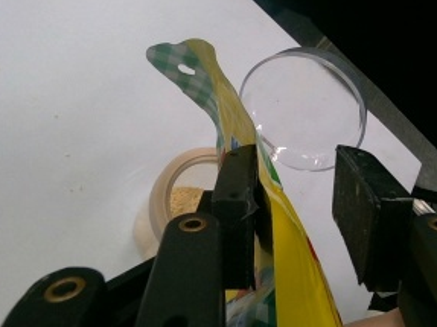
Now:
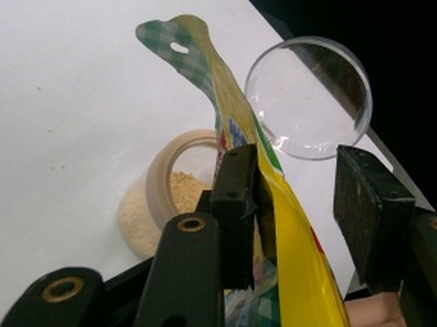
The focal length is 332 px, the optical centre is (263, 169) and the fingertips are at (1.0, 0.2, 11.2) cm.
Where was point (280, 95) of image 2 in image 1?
[276, 107]
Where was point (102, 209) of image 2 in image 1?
[119, 226]
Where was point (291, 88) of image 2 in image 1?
[287, 100]
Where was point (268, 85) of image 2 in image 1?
[264, 99]
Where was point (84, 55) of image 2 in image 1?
[98, 80]
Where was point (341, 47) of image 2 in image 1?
[334, 60]
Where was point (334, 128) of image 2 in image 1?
[331, 137]
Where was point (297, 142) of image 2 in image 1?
[295, 152]
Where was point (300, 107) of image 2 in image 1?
[297, 117]
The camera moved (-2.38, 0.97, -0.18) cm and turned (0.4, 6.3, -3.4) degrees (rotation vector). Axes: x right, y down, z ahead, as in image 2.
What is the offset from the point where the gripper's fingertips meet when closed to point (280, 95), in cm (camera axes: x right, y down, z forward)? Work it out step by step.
Match in image 1: (276, 107)
Lens distortion: small
Without the rotation = (276, 107) rotated by (-0.4, -6.3, 3.4) degrees = (243, 109)
Disparity in x = 243 - 280 = -37 px
Pixels from centre = 243 - 263 = -20 px
Depth = (focal length * move right - pixels from centre * move ahead) / disparity = (332 * (-2.38) - (-20) * (-0.18)) / (-37) = (-790.16 - 3.6) / (-37) = -793.76 / (-37) = 21.5 cm
Right of the camera = (x - centre x) * depth / focal length = (280 - 263) * 21.5 / 332 = 1.1 cm
Down from the camera = (y - centre y) * depth / focal length = (95 - 169) * 21.5 / 332 = -4.8 cm
Offset = (right, down, depth) - fingertips = (1.1, -4.8, 21.5) - (1.0, 0.2, 11.2) = (0.1, -5.0, 10.3) cm
Between the fingers? no
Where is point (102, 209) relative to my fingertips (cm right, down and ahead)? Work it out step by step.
Match in image 1: (119, 226)
Lens distortion: small
Without the rotation = (119, 226) rotated by (-0.4, -6.3, 3.4) degrees = (70, 221)
Disparity in x = 70 - 102 = -32 px
Pixels from centre = 70 - 263 = -193 px
Depth = (focal length * move right - pixels from centre * move ahead) / disparity = (332 * (-2.38) - (-193) * (-0.18)) / (-32) = (-790.16 - 34.74) / (-32) = -824.9 / (-32) = 25.8 cm
Right of the camera = (x - centre x) * depth / focal length = (102 - 263) * 25.8 / 332 = -12.5 cm
Down from the camera = (y - centre y) * depth / focal length = (209 - 169) * 25.8 / 332 = 3.1 cm
Offset = (right, down, depth) - fingertips = (-12.5, 3.1, 25.8) - (1.0, 0.2, 11.2) = (-13.5, 2.9, 14.6) cm
Between the fingers? no
